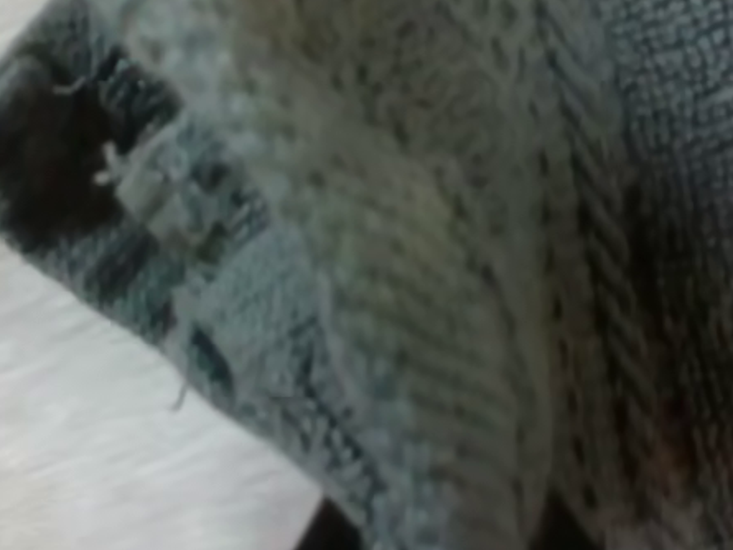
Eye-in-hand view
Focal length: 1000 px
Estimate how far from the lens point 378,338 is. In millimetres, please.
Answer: The camera is 80 mm from point 378,338.
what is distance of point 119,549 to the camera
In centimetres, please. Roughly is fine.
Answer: Somewhere near 14 cm.
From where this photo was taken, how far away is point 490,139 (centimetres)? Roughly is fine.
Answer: 10 cm from the camera.
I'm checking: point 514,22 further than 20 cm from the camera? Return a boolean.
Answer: False
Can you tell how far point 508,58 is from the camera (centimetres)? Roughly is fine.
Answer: The camera is 10 cm from point 508,58.
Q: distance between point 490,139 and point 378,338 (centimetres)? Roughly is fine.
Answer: It's about 3 cm.
